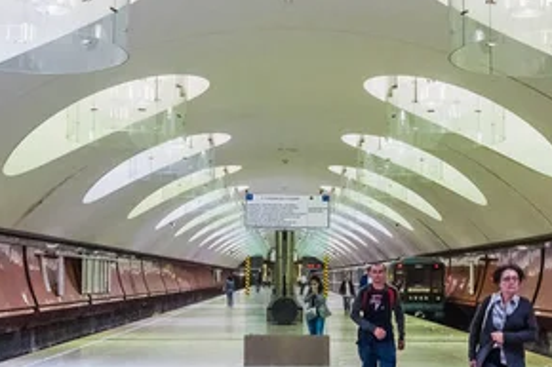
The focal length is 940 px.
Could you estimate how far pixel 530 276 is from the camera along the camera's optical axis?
74.0ft

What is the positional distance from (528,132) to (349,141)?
536 cm

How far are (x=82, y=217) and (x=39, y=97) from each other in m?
11.4

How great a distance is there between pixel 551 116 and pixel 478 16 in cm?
540

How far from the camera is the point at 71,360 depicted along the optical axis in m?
17.8

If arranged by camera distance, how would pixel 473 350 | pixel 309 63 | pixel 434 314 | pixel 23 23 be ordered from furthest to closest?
1. pixel 434 314
2. pixel 309 63
3. pixel 23 23
4. pixel 473 350

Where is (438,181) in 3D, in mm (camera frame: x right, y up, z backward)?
(3594, 40, -20700)

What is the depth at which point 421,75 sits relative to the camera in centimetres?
1452

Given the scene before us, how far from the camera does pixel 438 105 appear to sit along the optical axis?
604 inches

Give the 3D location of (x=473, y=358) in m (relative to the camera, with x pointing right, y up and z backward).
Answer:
(1.64, -1.46, -7.79)

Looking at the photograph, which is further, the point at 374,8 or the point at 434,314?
the point at 434,314

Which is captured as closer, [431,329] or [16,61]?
[16,61]

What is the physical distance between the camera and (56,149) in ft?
57.7

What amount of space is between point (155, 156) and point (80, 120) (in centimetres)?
675

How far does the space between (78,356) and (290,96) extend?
6754 mm

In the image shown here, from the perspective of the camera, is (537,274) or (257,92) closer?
(257,92)

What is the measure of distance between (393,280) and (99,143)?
2343 centimetres

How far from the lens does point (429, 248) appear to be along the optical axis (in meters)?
37.5

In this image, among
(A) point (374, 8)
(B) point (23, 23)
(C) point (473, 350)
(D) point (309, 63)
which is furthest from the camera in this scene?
(D) point (309, 63)

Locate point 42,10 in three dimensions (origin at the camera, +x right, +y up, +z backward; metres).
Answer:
(-2.28, 1.69, -9.21)

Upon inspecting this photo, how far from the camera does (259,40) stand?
43.1 ft

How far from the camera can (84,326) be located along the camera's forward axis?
26796 millimetres

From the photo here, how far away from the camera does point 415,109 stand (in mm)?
15592
